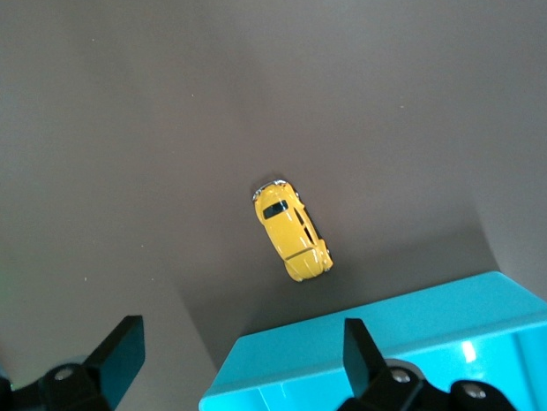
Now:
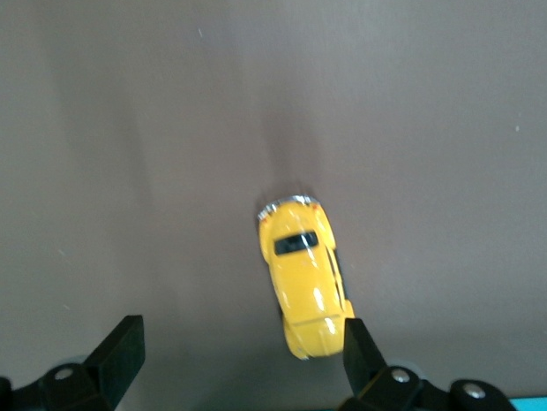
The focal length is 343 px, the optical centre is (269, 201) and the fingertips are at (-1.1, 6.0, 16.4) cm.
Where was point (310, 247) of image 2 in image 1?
[286, 209]
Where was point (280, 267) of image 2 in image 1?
[270, 225]
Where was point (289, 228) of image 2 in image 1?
[270, 201]
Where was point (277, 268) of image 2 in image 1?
[268, 226]
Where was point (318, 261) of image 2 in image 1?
[292, 217]
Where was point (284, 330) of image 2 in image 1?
[285, 265]
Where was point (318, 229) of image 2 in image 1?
[288, 198]
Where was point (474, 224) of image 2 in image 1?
[389, 176]
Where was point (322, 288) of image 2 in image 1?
[299, 233]
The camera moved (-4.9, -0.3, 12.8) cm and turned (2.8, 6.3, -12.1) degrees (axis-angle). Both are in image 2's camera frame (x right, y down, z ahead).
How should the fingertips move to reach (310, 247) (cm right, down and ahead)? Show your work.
Match in image 1: (286, 209)
Lens distortion: small
With the camera's turn undone = (286, 209) rotated by (-2.8, -6.3, 12.1) degrees = (245, 225)
Disparity in x = 245 − 310 = -65 px
Pixels from centre = 245 − 269 = -24 px
Depth = (focal length × move right − pixels from centre × move ahead) / disparity = (343 × (-4.9) − (-24) × 12.8) / (-65) = (-1680.7 − (-307.2)) / (-65) = -1373.5 / (-65) = 21.1 cm
Right of the camera = (x − centre x) × depth / focal length = (310 − 269) × 21.1 / 343 = 2.5 cm
Down from the camera = (y − centre y) × depth / focal length = (247 − 201) × 21.1 / 343 = 2.8 cm
Offset = (right, down, depth) − fingertips = (2.5, 2.8, 21.1) − (-1.1, 6.0, 16.4) = (3.6, -3.2, 4.7) cm
Would the fingertips close on that exact spot? no
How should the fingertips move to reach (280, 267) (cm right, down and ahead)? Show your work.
Match in image 1: (270, 225)
Lens distortion: small
With the camera's turn undone = (270, 225) rotated by (-2.8, -6.3, 12.1) degrees = (225, 238)
Disparity in x = 225 − 280 = -55 px
Pixels from centre = 225 − 269 = -44 px
Depth = (focal length × move right − pixels from centre × move ahead) / disparity = (343 × (-4.9) − (-44) × 12.8) / (-55) = (-1680.7 − (-563.2)) / (-55) = -1117.5 / (-55) = 20.3 cm
Right of the camera = (x − centre x) × depth / focal length = (280 − 269) × 20.3 / 343 = 0.7 cm
Down from the camera = (y − centre y) × depth / focal length = (267 − 201) × 20.3 / 343 = 3.9 cm
Offset = (right, down, depth) − fingertips = (0.7, 3.9, 20.3) − (-1.1, 6.0, 16.4) = (1.8, -2.1, 3.9) cm
Would the fingertips close on that exact spot? no
